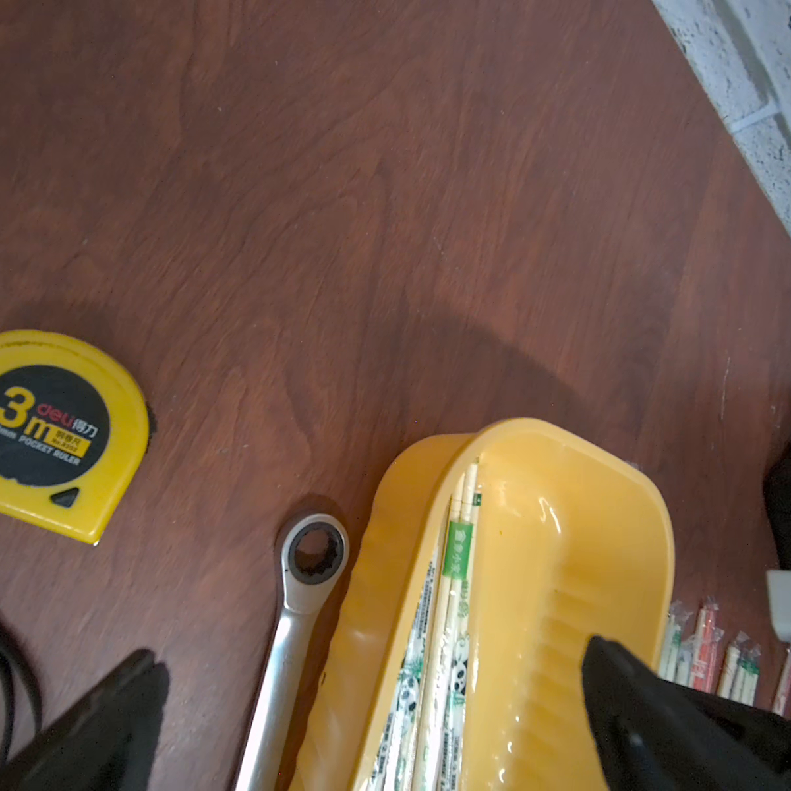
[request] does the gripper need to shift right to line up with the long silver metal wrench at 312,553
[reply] Nope.
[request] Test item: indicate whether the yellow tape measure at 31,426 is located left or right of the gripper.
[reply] It's left for the yellow tape measure at 31,426.
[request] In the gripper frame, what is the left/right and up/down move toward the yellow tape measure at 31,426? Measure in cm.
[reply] In the end effector's frame, pointing the fingers straight at the yellow tape measure at 31,426 calls for a shift of 10.5 centimetres to the left and 2.2 centimetres up.
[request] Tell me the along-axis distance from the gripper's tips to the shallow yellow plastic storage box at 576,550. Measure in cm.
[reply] 13.3 centimetres more.
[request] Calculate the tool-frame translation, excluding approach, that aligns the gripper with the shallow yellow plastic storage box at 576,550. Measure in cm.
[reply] Move 11.4 centimetres to the right and 10.4 centimetres down.
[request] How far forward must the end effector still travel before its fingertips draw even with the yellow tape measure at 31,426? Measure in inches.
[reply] Approx. 2.1 inches.
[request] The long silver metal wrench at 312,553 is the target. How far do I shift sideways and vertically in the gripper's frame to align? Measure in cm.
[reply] The in-plane displacement from the gripper axis to the long silver metal wrench at 312,553 amounts to 3.2 centimetres to the left and 6.1 centimetres down.
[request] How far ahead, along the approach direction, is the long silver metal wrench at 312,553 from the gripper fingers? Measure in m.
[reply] 0.088 metres more.
